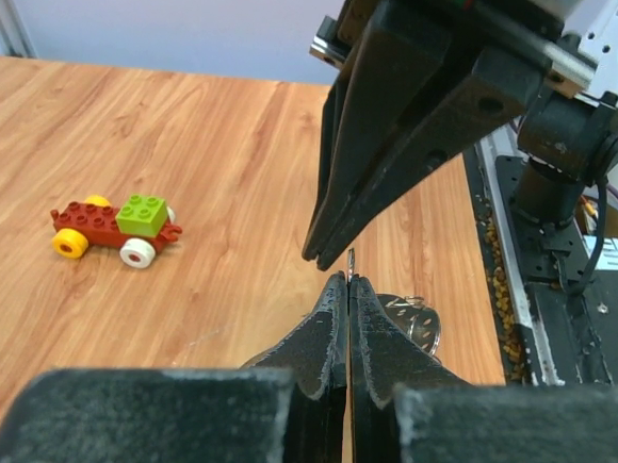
Taking depth into account, what's the distance between the surface at (62, 248) and the surface at (47, 165)? Measure in cm. Format: JSON
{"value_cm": 15.8}

Is the surface at (500, 351) nearer to the camera than the surface at (62, 248), or the other way round? Format: JSON
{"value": "surface at (500, 351)"}

Find the depth of the surface at (313, 337). Measure in cm. Format: JSON
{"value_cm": 9.4}

